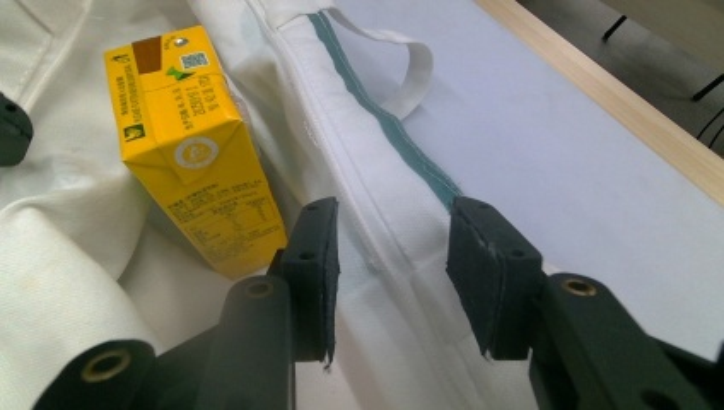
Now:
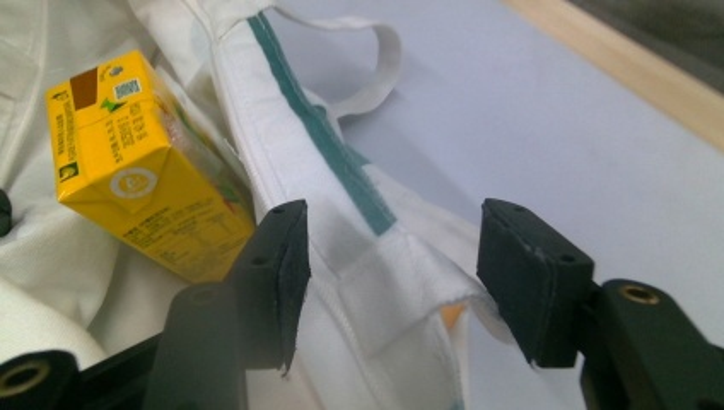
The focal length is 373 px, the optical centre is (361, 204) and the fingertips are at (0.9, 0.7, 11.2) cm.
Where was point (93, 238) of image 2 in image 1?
[132, 205]
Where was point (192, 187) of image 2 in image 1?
[245, 166]
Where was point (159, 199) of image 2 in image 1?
[212, 173]
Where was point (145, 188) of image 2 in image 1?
[205, 160]
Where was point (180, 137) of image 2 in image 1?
[244, 114]
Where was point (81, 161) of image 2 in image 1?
[147, 124]
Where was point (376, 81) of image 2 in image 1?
[403, 94]
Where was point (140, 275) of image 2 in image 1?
[156, 254]
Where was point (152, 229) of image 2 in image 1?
[196, 205]
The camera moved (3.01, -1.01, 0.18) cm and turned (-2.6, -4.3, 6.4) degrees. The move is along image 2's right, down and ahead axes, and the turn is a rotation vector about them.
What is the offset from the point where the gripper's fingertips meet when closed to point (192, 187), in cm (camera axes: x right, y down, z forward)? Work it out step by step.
Same point in image 1: (245, 166)
Lens distortion: small
With the camera's turn undone = (245, 166) rotated by (2.6, 4.3, -6.4) degrees = (270, 161)
Parallax in x = 270 − 192 = 78 px
Pixels from centre = 270 − 361 = -91 px
Depth = (focal length × move right − pixels from centre × move ahead) ÷ parallax = (373 × 3.01 − (-91) × 0.18) ÷ 78 = (1122.73 − (-16.38)) ÷ 78 = 1139.11 ÷ 78 = 14.6 cm
Right of the camera = (x − centre x) × depth ÷ focal length = (192 − 361) × 14.6 ÷ 373 = -6.6 cm
Down from the camera = (y − centre y) × depth ÷ focal length = (187 − 204) × 14.6 ÷ 373 = -0.7 cm
From the fingertips = (right, down, depth) − fingertips = (-6.6, -0.7, 14.6) − (0.9, 0.7, 11.2) = (-7.5, -1.4, 3.4) cm
Between the fingers? no
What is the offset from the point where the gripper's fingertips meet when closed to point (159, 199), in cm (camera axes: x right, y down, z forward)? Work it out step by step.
Same point in image 1: (212, 173)
Lens distortion: small
With the camera's turn undone = (212, 173) rotated by (2.6, 4.3, -6.4) degrees = (240, 172)
Parallax in x = 240 − 159 = 81 px
Pixels from centre = 240 − 361 = -121 px
Depth = (focal length × move right − pixels from centre × move ahead) ÷ parallax = (373 × 3.01 − (-121) × 0.18) ÷ 81 = (1122.73 − (-21.78)) ÷ 81 = 1144.51 ÷ 81 = 14.1 cm
Right of the camera = (x − centre x) × depth ÷ focal length = (159 − 361) × 14.1 ÷ 373 = -7.6 cm
Down from the camera = (y − centre y) × depth ÷ focal length = (199 − 204) × 14.1 ÷ 373 = -0.2 cm
From the fingertips = (right, down, depth) − fingertips = (-7.6, -0.2, 14.1) − (0.9, 0.7, 11.2) = (-8.5, -0.9, 2.9) cm
Between the fingers? no
